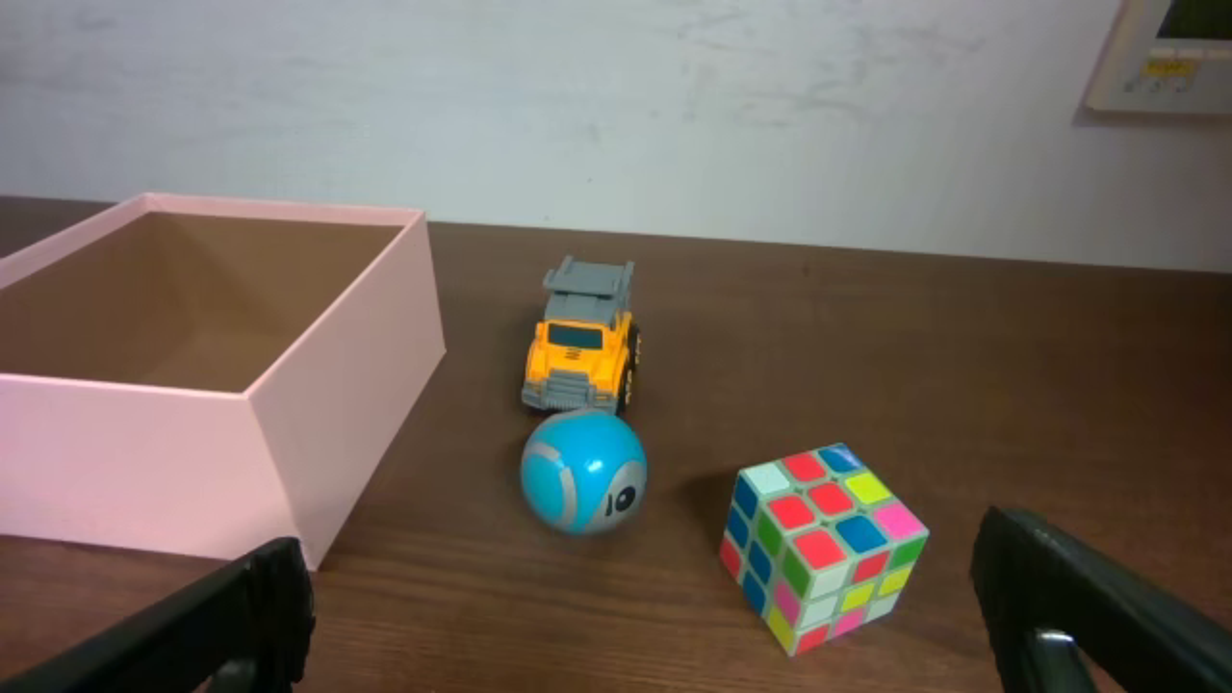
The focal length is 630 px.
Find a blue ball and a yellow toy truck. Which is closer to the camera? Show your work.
Blue ball: at (582, 472), depth ≈ 27.4 cm
Yellow toy truck: at (582, 351), depth ≈ 36.2 cm
Compare the depths: 27.4 < 36.2
Closer to the camera: blue ball
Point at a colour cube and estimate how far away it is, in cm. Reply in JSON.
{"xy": [826, 545], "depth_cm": 23.6}
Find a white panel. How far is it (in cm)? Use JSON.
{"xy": [1179, 56], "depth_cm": 48.9}
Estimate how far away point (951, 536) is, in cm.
31.4
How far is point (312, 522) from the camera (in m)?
0.279
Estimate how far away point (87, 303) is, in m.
0.354
